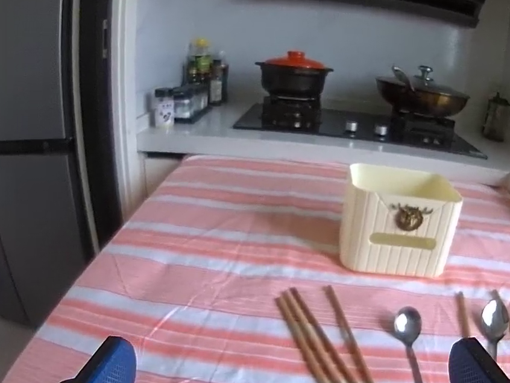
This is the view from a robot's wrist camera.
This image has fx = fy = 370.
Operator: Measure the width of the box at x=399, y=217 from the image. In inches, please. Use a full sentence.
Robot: The box at x=399, y=217 measures 6in across.
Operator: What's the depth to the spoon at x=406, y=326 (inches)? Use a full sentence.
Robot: The camera sees the spoon at x=406, y=326 at a depth of 16in.
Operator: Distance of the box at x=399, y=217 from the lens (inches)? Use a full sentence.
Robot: The camera is separated from the box at x=399, y=217 by 19in.
